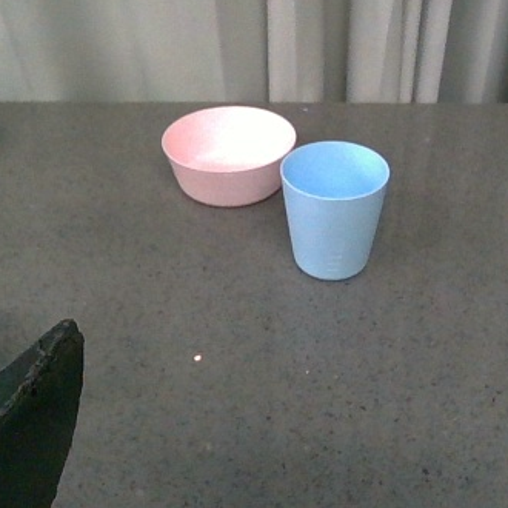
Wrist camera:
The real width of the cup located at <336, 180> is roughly 6.4 cm.
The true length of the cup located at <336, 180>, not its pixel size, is 10.4 cm.
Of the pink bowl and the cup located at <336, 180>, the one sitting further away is the pink bowl.
